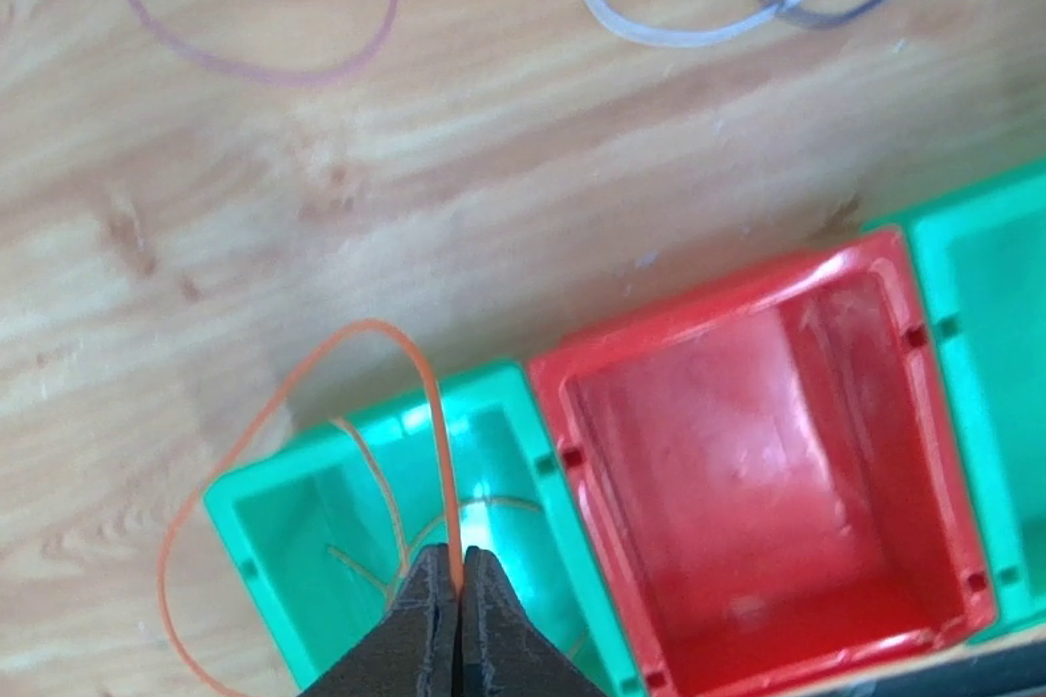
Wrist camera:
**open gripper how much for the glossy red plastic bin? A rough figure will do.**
Roughly 119 mm

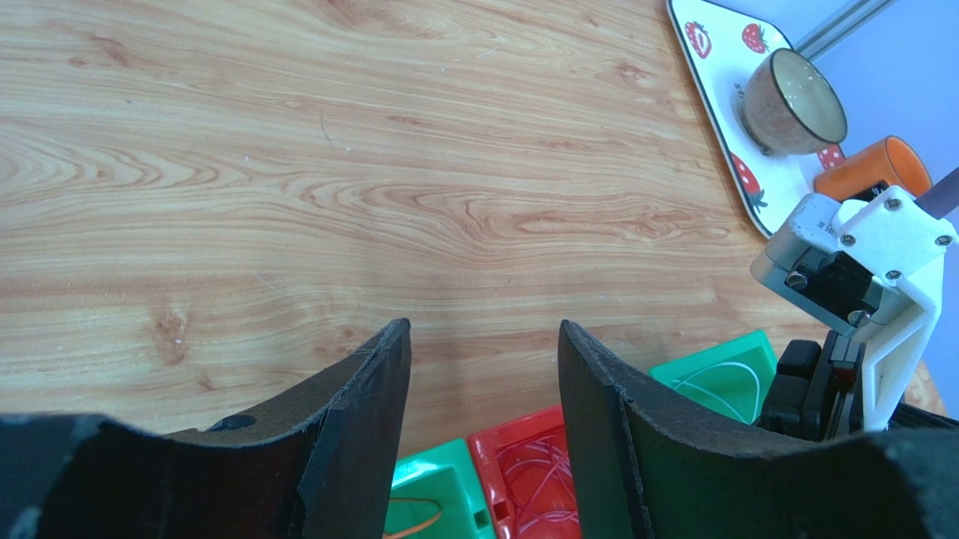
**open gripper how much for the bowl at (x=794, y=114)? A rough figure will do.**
Roughly 116 mm

